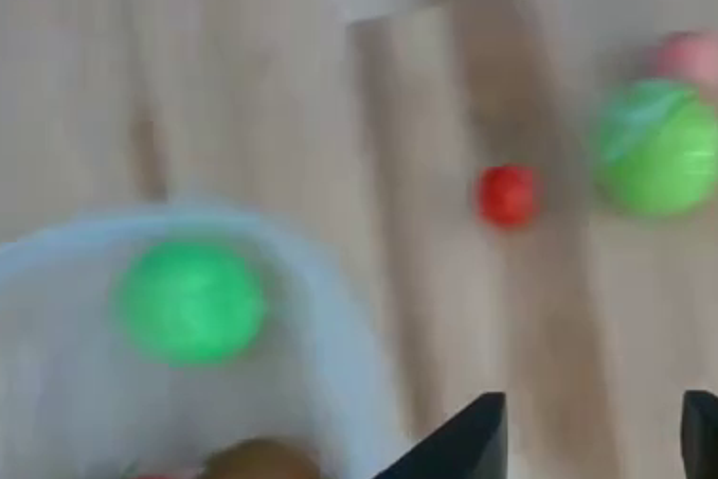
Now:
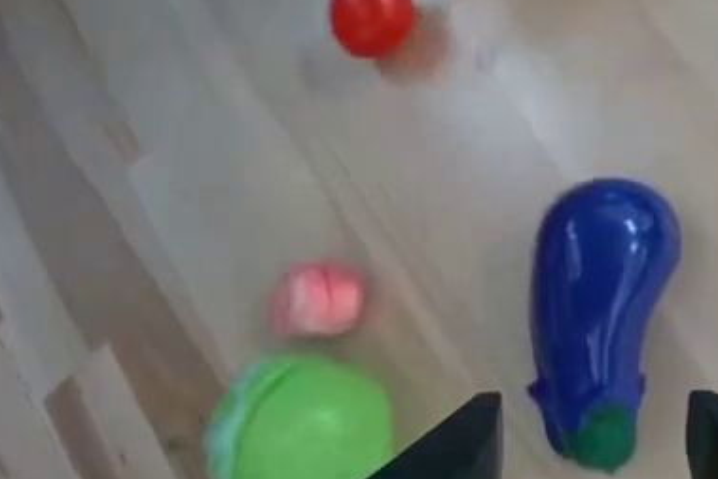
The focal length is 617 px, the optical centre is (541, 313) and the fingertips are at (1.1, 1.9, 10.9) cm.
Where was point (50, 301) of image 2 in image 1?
out of view
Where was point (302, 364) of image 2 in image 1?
[699, 99]
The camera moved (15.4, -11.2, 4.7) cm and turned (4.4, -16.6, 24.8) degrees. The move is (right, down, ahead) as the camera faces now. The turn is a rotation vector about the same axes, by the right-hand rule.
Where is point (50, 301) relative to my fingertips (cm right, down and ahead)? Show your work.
Same point in image 1: out of view, so can't triangulate
Estimated depth ≈ 24.4 cm
Right of the camera ≈ -19.7 cm
Down from the camera ≈ -0.5 cm
From the fingertips = (right, down, depth) - fingertips = (-19.7, -0.5, 24.4) - (1.1, 1.9, 10.9) = (-20.8, -2.4, 13.5) cm
Would the fingertips close on that exact spot? no
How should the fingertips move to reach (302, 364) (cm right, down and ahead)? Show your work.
Same point in image 1: (699, 99)
Lens distortion: small
Corrected for the turn = (699, 99) rotated by (-4.4, 16.6, -24.8) degrees = (788, 42)
Parallax in x = 788 - 302 = 486 px
Pixels from centre = 788 - 541 = 247 px
Depth = (focal length · move right - pixels from centre · move ahead) / parallax = (617 · 15.4 - 247 · 4.7) / 486 = (9501.8 - 1160.9) / 486 = 8340.9 / 486 = 17.2 cm
Right of the camera = (x - centre x) · depth / focal length = (302 - 541) · 17.2 / 617 = -6.7 cm
Down from the camera = (y - centre y) · depth / focal length = (364 - 313) · 17.2 / 617 = 1.4 cm
From the fingertips = (right, down, depth) - fingertips = (-6.7, 1.4, 17.2) - (1.1, 1.9, 10.9) = (-7.8, -0.5, 6.3) cm
Would the fingertips close on that exact spot? no
